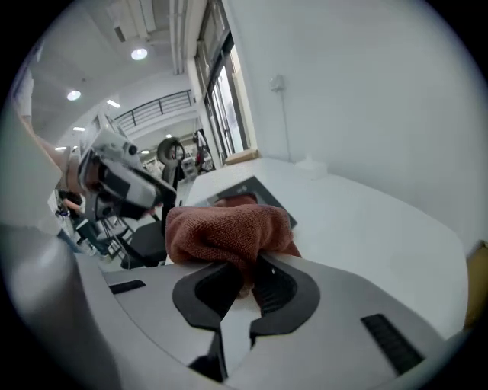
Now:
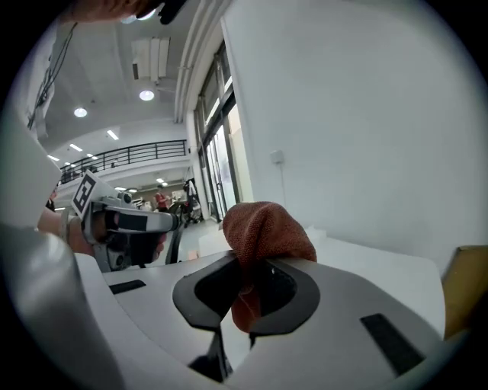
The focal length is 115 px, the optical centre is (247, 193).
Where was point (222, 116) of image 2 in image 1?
[223, 55]
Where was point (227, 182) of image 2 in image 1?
[234, 127]
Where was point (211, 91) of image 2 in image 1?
[211, 33]
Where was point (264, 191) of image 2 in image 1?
[266, 128]
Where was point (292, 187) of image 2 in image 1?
[294, 116]
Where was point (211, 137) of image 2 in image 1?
[214, 81]
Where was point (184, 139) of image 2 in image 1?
[188, 89]
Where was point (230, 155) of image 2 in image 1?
[235, 96]
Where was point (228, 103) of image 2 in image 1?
[228, 40]
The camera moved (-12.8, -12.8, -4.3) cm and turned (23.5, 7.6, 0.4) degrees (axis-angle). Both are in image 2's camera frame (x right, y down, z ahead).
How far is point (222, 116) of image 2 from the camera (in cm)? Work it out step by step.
In image 1: (223, 55)
Lens distortion: too large to triangulate
Depth ≈ 192.7 cm
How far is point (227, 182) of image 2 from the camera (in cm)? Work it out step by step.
In image 1: (234, 127)
Lens distortion: too large to triangulate
Depth ≈ 235.5 cm
